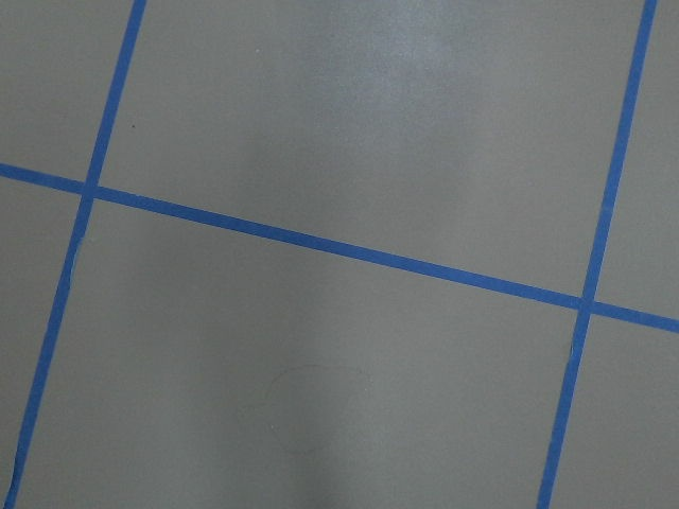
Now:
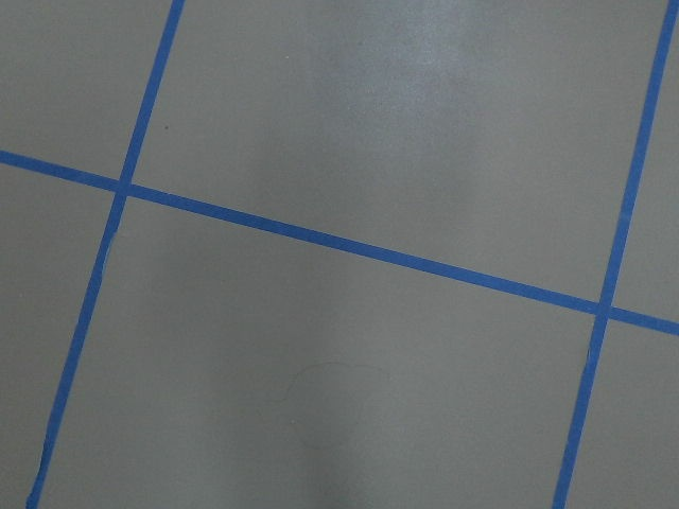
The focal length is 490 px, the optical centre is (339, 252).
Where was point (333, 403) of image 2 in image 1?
[313, 407]
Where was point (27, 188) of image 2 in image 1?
out of view
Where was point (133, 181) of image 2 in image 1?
[100, 183]
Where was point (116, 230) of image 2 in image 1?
[83, 235]
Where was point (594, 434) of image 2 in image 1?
[578, 430]
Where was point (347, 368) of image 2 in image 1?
[327, 371]
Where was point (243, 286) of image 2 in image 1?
[218, 290]
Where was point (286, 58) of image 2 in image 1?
[257, 52]
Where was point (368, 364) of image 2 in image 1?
[348, 366]
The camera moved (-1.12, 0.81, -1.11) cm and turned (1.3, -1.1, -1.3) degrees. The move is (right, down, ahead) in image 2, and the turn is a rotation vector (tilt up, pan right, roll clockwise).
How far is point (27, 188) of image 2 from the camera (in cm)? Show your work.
Match in image 1: out of view, so can't triangulate
Depth by eye ~ 40.0 cm
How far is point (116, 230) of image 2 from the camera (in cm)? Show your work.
Match in image 1: (83, 235)
Lens distortion: small
With the camera's turn undone = (83, 235) rotated by (-1.3, 1.1, 1.3) degrees = (95, 241)
Parallax in x = 95 - 116 = -21 px
Pixels from centre = 95 - 339 = -244 px
Depth = (focal length * move right - pixels from centre * move ahead) / parallax = (490 * (-1.12) - (-244) * (-1.11)) / (-21) = (-548.8 - 270.84) / (-21) = -819.64 / (-21) = 39.0 cm
